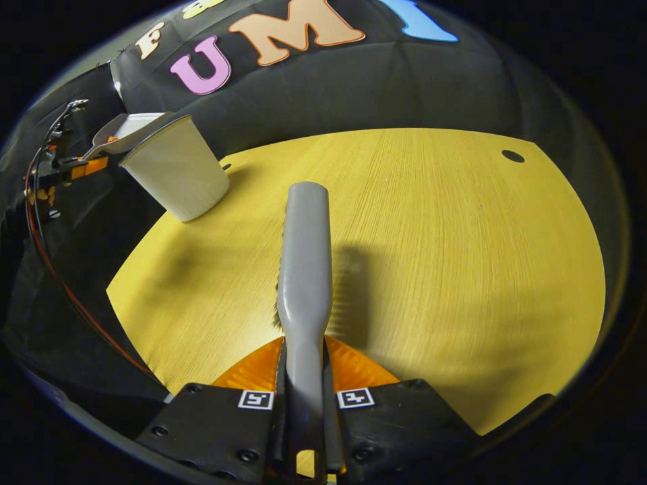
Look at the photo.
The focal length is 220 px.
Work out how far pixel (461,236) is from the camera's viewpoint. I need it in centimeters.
18.5 centimeters
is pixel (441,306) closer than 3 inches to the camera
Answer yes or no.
no
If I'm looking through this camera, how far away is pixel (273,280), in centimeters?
21.4 centimeters
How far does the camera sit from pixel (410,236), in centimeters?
20.3 centimeters
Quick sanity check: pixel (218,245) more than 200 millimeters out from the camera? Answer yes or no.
yes
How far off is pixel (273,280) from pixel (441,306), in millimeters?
162 millimeters
